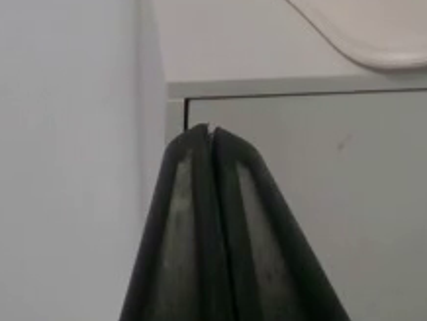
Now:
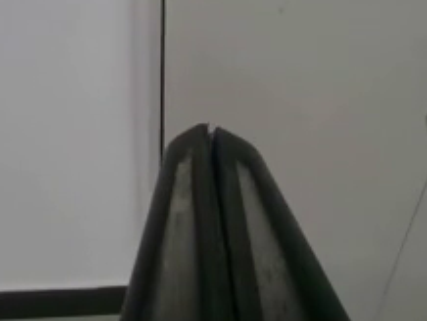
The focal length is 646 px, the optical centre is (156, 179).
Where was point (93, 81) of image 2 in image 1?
[91, 158]
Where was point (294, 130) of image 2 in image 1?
[348, 275]
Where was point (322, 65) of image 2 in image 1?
[389, 206]
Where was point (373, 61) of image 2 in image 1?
out of view
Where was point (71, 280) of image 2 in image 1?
out of view
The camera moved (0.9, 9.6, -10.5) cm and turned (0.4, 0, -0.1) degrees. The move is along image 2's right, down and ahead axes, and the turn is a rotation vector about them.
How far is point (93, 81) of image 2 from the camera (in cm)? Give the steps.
Same point in image 1: (91, 158)
Lens distortion: small
With the camera's turn undone = (91, 158) rotated by (-0.4, 0, 0.1) degrees = (91, 162)
Parallax in y = 162 - 81 = 81 px
Pixels from centre = 162 - 179 = -17 px
Depth = (focal length * move down - pixels from centre * move ahead) / parallax = (646 * 9.6 - (-17) * (-10.5)) / 81 = (6201.6 - 178.5) / 81 = 6023.1 / 81 = 74.4 cm
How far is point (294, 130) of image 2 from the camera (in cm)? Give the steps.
Same point in image 1: (348, 275)
Lens distortion: small
With the camera's turn undone = (348, 275) rotated by (-0.4, 0, 0.1) degrees = (348, 280)
Parallax in y = 280 - 130 = 150 px
Pixels from centre = 280 - 179 = 101 px
Depth = (focal length * move down - pixels from centre * move ahead) / parallax = (646 * 9.6 - 101 * (-10.5)) / 150 = (6201.6 - (-1060.5)) / 150 = 7262.1 / 150 = 48.4 cm
